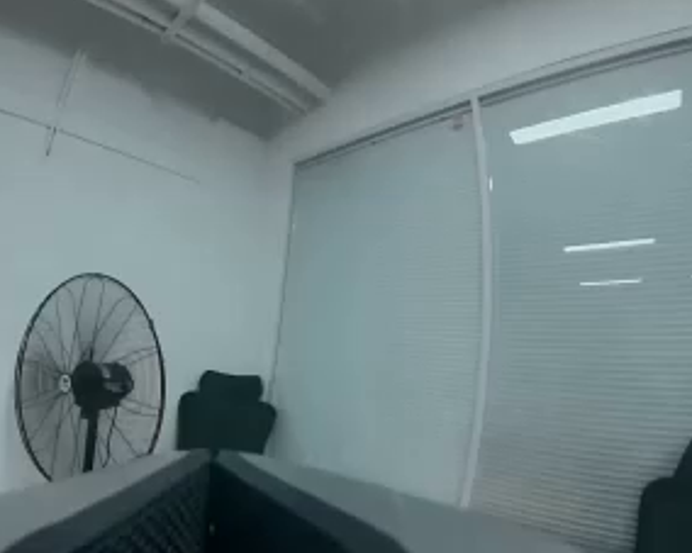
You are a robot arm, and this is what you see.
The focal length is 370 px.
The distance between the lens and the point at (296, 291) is 205 cm.
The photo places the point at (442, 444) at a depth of 141 cm.
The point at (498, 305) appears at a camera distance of 141 cm.
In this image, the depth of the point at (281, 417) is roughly 190 cm.
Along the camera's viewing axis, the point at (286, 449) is 182 cm out.
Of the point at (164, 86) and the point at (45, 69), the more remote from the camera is the point at (164, 86).
